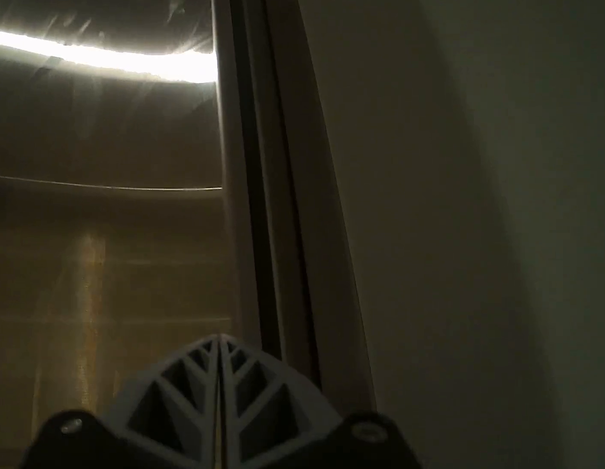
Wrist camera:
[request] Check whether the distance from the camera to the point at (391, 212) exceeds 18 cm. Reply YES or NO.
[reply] YES.
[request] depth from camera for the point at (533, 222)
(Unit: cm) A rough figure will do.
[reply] About 21 cm.
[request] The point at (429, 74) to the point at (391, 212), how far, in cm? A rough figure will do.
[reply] About 9 cm.
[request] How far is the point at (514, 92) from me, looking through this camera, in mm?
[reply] About 237 mm.
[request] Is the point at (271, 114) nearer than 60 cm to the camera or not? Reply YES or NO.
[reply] YES.
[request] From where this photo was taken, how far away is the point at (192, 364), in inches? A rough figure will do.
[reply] About 4 in.
